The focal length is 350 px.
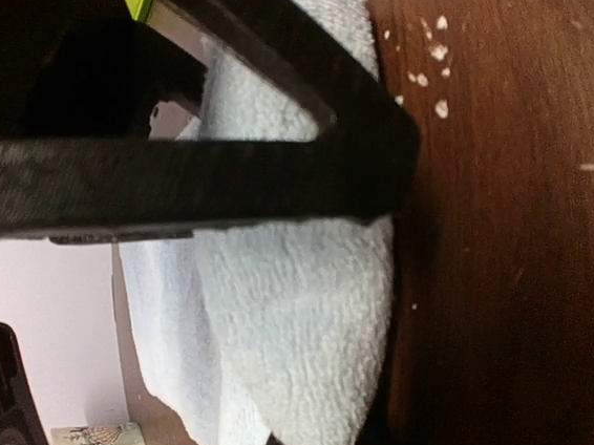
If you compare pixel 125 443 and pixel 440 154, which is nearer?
pixel 440 154

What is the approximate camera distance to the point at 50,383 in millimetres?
462

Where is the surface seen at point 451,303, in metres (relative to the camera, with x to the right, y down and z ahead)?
(0.034, 0.018, 0.071)

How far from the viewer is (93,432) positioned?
0.387 metres

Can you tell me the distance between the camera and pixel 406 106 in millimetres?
82

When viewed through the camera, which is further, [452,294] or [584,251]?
[452,294]

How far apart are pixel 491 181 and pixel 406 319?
0.126 feet

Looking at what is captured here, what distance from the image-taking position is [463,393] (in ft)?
0.217

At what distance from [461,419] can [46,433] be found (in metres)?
0.690

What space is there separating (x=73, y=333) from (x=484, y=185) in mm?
633

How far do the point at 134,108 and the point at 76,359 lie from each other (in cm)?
58.0

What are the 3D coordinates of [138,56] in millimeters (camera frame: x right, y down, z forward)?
(-51, -52, 96)

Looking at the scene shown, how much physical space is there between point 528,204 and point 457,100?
2.9 cm

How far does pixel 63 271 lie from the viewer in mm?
501

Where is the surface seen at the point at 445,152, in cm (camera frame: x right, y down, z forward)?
(3.3, -1.6, 7.3)

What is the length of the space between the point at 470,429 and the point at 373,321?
3.5 cm

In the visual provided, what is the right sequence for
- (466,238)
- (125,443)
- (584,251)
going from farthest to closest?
(125,443) > (466,238) > (584,251)

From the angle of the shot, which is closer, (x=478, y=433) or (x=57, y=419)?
(x=478, y=433)

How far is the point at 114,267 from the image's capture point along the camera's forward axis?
0.516 meters

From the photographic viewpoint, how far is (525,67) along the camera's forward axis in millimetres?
57

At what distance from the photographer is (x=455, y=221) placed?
7.1cm

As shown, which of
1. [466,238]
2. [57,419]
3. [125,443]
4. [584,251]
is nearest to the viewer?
[584,251]

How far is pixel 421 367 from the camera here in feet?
0.249
